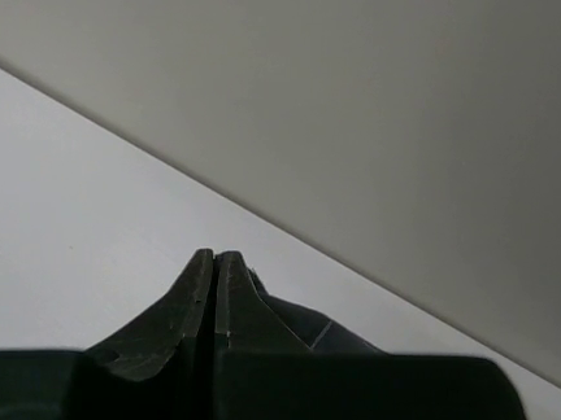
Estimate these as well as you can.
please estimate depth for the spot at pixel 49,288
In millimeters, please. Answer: 362
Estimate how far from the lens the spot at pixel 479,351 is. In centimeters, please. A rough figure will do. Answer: 36
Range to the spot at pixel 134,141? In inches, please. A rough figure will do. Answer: 17
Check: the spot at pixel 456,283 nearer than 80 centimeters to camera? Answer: yep
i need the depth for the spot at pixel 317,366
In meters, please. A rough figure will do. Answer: 0.03
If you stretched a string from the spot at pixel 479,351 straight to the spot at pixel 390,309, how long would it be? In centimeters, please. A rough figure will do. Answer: 7
